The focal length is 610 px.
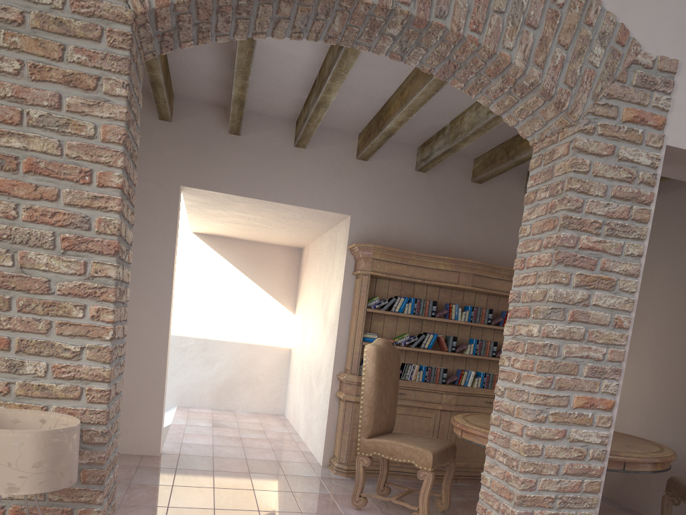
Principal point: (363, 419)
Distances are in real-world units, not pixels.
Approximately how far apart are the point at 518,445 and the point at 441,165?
3480 millimetres

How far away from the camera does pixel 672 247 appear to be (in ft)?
17.0

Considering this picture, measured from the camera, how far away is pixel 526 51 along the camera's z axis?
2451mm

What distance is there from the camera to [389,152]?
525 cm

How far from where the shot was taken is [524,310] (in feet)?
9.41

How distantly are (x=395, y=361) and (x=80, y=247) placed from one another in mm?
2628

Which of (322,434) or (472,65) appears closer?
(472,65)

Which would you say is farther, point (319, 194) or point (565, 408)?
point (319, 194)

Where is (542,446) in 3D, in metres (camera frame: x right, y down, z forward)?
(0.82, 0.12, 2.77)

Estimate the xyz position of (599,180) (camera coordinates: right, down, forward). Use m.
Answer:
(1.02, -1.04, 2.63)

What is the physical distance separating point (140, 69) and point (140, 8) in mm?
287

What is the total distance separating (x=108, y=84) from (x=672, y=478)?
4.03 meters

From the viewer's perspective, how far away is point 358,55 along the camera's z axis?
10.6 ft

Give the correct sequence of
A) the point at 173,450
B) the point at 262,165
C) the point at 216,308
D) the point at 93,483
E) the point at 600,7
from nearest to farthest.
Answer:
1. the point at 93,483
2. the point at 600,7
3. the point at 262,165
4. the point at 173,450
5. the point at 216,308

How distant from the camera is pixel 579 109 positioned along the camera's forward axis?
100 inches

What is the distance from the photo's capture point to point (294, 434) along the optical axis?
6980mm

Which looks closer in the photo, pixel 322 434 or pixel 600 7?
pixel 600 7

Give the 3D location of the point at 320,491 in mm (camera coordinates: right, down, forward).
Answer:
(-334, 558, 4717)

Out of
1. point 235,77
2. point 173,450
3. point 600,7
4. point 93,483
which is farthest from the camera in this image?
point 173,450

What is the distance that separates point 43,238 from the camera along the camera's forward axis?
215cm

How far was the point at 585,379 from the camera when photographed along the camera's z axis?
2.77 m

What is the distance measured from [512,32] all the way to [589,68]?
1.23 ft

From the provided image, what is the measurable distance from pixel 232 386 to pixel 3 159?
6106mm
